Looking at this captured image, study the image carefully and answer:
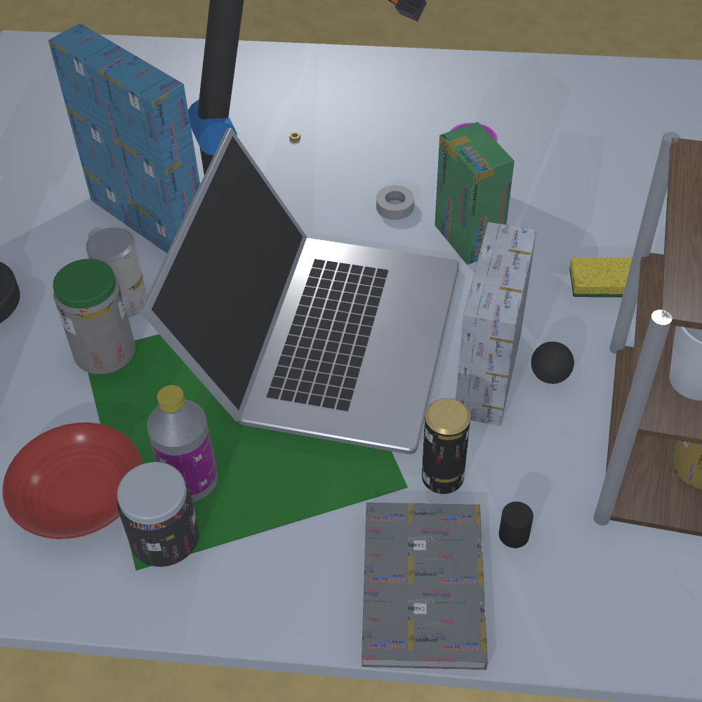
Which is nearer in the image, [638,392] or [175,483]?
[638,392]

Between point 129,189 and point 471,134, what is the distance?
504 millimetres

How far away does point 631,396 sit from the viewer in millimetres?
1129

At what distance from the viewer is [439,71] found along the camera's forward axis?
6.287ft

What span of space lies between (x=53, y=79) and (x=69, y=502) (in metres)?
0.902

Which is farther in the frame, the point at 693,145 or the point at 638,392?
the point at 693,145

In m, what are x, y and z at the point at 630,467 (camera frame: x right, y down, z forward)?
(0.350, 0.146, 1.357)

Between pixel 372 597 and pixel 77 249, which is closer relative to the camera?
pixel 372 597

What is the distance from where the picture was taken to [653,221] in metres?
1.299

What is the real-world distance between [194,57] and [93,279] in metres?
0.717

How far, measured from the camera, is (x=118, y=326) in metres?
1.431

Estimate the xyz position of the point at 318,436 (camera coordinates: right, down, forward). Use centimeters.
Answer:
(-4.2, 11.1, 140.0)

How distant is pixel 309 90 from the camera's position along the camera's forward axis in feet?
6.189

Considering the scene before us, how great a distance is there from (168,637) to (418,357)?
0.499 metres

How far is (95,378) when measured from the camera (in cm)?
147.7

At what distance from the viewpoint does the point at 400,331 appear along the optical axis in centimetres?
150.5

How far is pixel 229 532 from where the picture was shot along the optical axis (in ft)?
4.321
